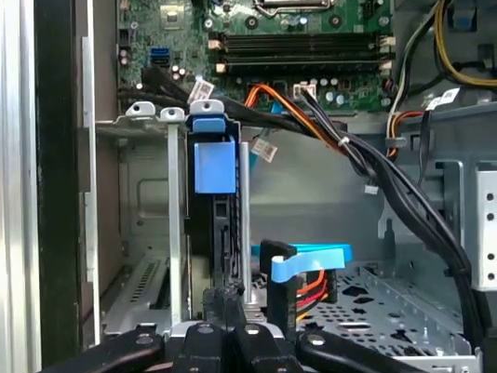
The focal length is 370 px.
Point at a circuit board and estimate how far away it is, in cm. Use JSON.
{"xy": [160, 19], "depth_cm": 33.2}
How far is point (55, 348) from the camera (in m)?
0.175
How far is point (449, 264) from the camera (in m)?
0.217
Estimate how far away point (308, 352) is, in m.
0.104
